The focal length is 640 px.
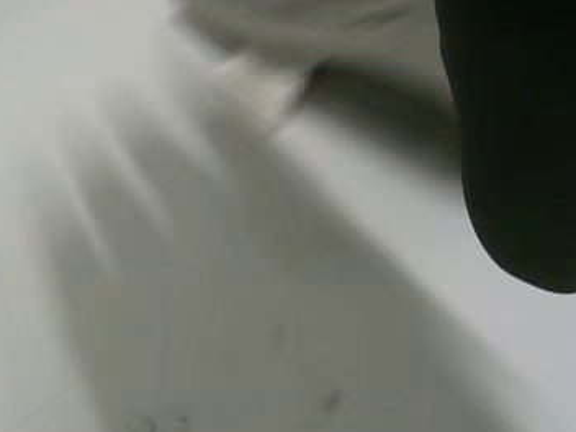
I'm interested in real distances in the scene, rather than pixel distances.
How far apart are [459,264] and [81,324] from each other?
0.382ft

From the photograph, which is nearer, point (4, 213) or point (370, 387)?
point (370, 387)

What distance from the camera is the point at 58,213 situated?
0.245 m

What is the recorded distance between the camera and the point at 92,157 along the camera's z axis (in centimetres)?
26.2

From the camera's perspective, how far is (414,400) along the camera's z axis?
0.160 metres

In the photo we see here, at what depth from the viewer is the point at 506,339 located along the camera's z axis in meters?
0.164

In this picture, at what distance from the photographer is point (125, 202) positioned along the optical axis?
0.237 m

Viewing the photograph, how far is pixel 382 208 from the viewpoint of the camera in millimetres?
198

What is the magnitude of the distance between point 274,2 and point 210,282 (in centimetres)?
15.4

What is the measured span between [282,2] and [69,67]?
119mm

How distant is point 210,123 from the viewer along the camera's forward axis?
25.1 centimetres

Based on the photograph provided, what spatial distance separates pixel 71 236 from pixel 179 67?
0.320 ft

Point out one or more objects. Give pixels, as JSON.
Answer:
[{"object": "towel", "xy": [331, 5]}]

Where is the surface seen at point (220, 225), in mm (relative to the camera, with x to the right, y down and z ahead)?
(-23, 3, 214)

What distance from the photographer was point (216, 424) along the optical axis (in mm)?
170

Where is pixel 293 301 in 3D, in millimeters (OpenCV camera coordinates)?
(1, 24, 187)
